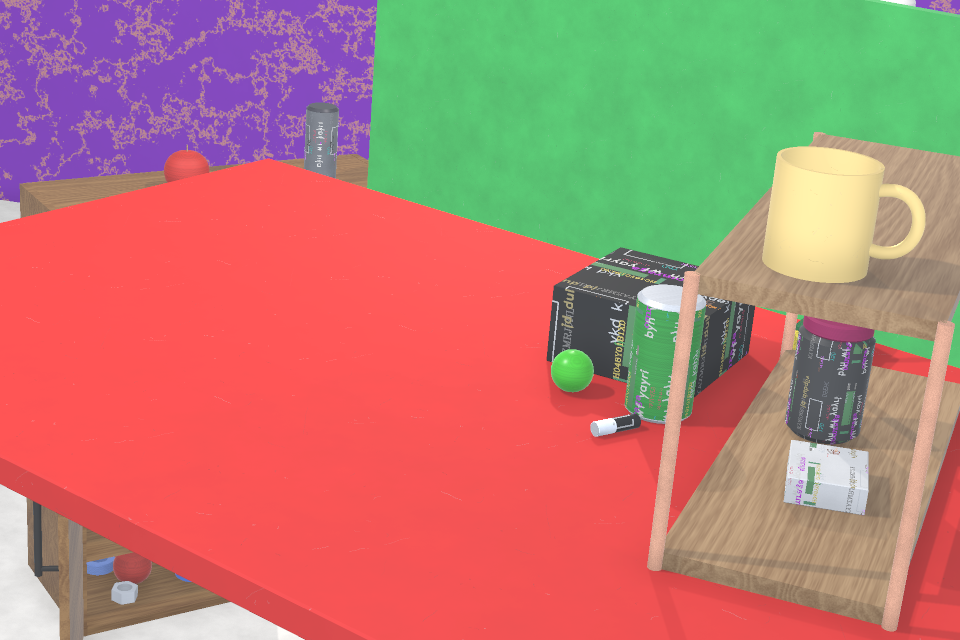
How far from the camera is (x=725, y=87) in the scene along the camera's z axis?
2171mm

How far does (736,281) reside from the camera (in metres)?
1.25

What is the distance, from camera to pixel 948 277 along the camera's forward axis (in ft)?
4.26

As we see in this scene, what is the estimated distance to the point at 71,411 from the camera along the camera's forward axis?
1.54 m

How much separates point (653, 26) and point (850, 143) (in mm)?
596

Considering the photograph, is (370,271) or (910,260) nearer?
(910,260)

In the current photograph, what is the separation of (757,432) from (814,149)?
0.36 metres

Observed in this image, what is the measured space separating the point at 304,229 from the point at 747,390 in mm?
647

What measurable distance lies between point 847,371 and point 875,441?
0.09m

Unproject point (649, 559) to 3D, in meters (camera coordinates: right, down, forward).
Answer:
(0.136, 0.192, 1.343)

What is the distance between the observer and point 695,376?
5.297 feet

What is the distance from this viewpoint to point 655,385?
1598mm

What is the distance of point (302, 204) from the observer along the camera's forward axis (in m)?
2.18

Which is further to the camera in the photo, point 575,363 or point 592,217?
point 592,217

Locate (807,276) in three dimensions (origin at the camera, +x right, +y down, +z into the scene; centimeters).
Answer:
(24.7, -3.3, 126.3)

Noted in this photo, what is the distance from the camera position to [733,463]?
150.8 centimetres

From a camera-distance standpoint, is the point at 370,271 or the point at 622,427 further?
the point at 370,271
